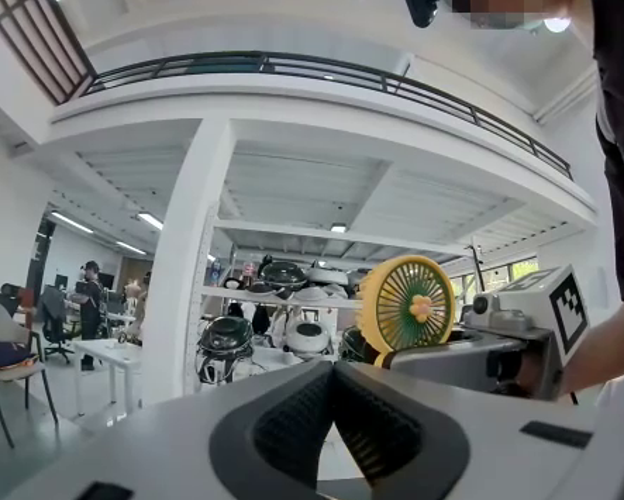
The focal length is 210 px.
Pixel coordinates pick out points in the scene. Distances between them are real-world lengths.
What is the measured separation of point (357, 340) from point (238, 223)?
1156 mm

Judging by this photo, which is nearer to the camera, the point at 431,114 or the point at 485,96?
the point at 431,114

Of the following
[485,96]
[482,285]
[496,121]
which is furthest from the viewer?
[485,96]

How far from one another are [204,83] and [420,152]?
1.884m

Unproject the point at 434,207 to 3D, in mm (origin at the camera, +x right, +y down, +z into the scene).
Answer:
(1802, -636, 2825)

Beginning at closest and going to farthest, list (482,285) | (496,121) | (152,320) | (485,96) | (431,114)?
(152,320) < (482,285) < (431,114) < (496,121) < (485,96)

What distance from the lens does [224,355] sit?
3.710ft

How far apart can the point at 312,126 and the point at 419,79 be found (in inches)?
105.94

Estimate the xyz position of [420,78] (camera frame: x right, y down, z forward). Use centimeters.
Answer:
(168.4, -277.9, 261.5)

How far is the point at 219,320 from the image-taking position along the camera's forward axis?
131.1 cm

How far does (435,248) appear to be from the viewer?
1.438 m

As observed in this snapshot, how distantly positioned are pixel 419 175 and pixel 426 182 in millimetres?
179

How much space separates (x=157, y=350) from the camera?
1.003 metres

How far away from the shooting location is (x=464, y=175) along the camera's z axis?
1.711 m

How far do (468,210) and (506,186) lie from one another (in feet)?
3.630

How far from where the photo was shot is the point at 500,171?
5.199ft

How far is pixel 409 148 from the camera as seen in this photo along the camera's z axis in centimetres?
154.3

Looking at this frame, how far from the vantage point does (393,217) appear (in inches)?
128.20

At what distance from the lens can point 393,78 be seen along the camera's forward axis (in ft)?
6.602

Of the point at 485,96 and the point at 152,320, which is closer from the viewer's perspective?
the point at 152,320

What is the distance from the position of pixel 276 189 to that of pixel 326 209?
828mm

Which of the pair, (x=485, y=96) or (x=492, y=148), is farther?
(x=485, y=96)

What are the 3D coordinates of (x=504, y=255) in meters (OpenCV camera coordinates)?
(4.480, 0.117, 3.860)
